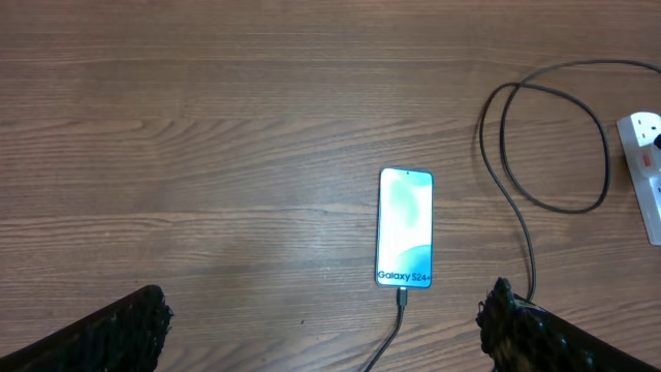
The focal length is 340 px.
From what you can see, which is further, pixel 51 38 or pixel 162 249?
pixel 51 38

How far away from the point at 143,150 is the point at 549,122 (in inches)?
23.70

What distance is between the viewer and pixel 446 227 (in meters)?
0.468

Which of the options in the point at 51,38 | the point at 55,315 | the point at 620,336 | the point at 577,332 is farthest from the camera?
the point at 620,336

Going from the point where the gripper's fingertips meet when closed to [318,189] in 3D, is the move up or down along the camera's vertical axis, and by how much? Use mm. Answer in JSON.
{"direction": "up", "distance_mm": 30}

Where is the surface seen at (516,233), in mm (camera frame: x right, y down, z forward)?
(268, 67, 483)

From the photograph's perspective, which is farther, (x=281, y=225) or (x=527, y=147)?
(x=527, y=147)

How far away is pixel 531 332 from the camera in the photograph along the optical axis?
0.078m

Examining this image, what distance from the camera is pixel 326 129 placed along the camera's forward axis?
47.2 centimetres

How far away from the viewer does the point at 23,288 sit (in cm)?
37.9

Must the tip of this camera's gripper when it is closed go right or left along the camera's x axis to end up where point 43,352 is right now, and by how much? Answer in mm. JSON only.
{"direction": "left", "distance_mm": 50}

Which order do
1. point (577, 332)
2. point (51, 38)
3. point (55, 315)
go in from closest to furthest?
point (577, 332)
point (55, 315)
point (51, 38)

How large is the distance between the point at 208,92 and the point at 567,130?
0.553m

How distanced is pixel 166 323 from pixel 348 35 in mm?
497

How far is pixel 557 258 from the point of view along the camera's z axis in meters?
0.484

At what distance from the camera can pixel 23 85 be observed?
1.396ft

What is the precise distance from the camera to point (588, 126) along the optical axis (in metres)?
0.539

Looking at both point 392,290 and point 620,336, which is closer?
point 392,290

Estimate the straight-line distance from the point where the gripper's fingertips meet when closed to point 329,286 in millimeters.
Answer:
347

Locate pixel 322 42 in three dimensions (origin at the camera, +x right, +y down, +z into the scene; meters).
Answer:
(-0.013, -0.215, 0.500)

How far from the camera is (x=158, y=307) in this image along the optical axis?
0.304 ft

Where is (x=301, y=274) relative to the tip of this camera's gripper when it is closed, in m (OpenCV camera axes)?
(-0.038, 0.078, 0.332)

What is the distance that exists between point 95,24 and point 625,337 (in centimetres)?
86.3

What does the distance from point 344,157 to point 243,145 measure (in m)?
0.138

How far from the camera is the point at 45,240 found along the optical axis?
39.3cm

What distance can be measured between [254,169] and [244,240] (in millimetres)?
92

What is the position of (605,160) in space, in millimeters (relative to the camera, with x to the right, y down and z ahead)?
(438, -41, 531)
